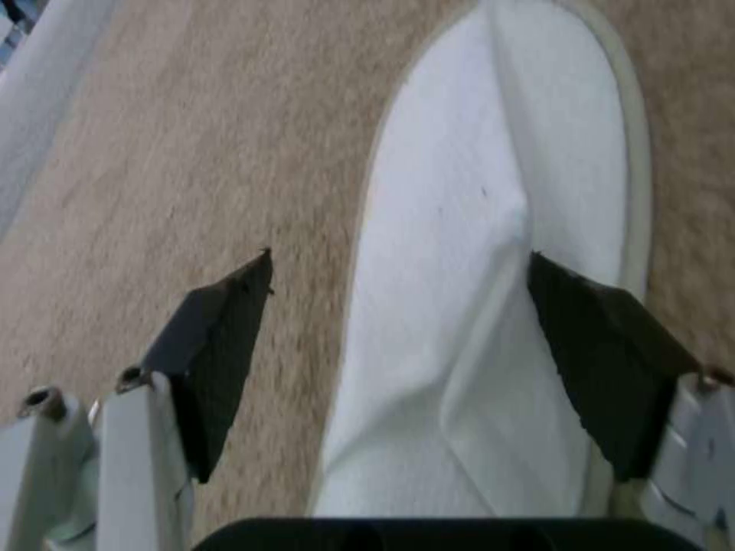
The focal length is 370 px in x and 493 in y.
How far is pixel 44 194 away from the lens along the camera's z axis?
0.554 m

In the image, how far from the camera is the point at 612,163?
0.118 metres

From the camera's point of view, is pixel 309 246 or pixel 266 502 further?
pixel 309 246

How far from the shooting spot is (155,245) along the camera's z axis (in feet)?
0.925

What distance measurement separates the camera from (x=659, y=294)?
0.099 meters

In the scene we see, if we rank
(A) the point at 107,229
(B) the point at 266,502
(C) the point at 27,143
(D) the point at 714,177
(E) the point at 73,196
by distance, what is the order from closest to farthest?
(D) the point at 714,177 < (B) the point at 266,502 < (A) the point at 107,229 < (E) the point at 73,196 < (C) the point at 27,143

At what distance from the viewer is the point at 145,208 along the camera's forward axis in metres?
0.315

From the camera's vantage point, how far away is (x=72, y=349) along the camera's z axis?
306mm

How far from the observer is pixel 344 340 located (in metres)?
0.152

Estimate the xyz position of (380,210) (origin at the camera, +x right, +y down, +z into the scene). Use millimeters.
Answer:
(6, -21, 158)

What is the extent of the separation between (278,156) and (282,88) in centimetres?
4.8

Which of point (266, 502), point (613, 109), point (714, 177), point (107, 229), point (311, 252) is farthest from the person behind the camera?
point (107, 229)

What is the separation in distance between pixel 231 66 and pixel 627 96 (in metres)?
0.293

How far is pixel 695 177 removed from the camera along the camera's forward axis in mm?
103

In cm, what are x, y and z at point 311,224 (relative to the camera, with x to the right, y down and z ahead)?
(-2.9, -2.0, 18.8)

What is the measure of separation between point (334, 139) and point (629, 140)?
0.439 feet

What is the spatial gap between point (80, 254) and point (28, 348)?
8.6 cm

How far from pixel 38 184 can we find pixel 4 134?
0.651m

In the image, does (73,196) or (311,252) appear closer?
(311,252)

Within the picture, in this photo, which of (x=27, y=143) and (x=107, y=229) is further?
(x=27, y=143)

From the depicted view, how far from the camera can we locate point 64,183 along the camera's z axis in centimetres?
51.0

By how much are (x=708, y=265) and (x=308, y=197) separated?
0.530 feet

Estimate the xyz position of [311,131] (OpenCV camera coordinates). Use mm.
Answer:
(-33, -64, 215)
